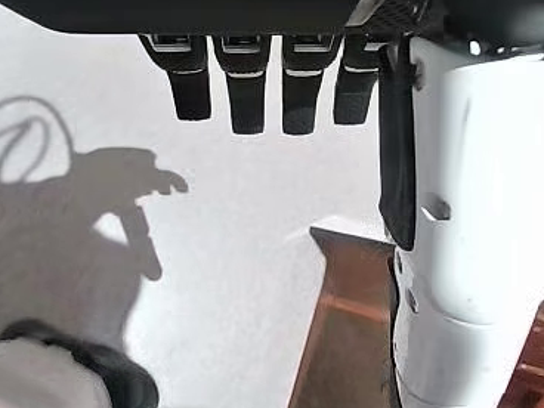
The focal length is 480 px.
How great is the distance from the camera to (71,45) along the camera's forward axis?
596mm

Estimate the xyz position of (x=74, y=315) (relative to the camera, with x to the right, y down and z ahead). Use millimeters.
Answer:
(-223, 125, 562)

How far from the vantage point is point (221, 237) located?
65.1 centimetres

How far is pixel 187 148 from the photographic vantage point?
2.117ft

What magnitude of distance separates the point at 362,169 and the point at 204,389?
39.4 cm

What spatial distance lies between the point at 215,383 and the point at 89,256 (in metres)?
0.22

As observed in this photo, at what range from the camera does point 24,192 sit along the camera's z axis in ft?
1.81

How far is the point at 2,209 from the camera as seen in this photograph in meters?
0.54

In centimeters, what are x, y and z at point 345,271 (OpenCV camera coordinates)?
(11.0, 9.9, 72.7)

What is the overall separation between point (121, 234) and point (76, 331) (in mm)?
118

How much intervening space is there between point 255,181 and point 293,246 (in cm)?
10.9

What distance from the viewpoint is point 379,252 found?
75.7 cm

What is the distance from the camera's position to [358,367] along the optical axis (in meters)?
0.71

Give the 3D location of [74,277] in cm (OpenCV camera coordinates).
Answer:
(-22.7, 8.3, 56.7)

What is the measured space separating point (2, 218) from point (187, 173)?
21.8 centimetres

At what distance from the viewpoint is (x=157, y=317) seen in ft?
1.98

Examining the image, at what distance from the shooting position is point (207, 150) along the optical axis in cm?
65.8

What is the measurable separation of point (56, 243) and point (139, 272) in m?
0.10
